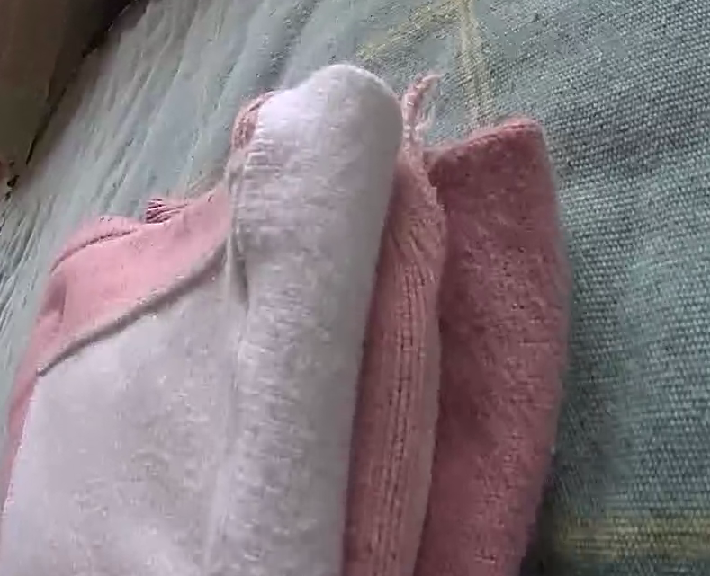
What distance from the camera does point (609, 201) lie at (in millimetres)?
137

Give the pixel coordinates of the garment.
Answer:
(230, 429)

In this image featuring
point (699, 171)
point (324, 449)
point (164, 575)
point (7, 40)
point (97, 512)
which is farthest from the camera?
point (7, 40)

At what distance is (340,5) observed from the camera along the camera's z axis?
9.58 inches

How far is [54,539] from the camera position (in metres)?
0.180

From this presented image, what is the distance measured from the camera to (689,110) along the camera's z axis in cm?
12.6

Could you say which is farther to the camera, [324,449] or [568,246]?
[568,246]

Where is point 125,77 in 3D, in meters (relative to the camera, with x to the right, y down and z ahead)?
(-0.166, -0.167, 0.477)

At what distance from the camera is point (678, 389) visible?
0.112 m

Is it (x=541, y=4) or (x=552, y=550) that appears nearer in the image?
(x=552, y=550)

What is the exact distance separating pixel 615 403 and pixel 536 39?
0.095 metres

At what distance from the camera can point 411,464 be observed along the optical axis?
10.2 centimetres

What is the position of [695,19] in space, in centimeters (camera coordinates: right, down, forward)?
(7.9, -6.3, 12.9)

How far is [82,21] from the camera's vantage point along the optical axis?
0.655 meters

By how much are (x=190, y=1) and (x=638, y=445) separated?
403 millimetres

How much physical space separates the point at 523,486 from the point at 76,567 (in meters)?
0.132

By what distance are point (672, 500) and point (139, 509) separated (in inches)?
4.96

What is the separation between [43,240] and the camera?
54.3 cm
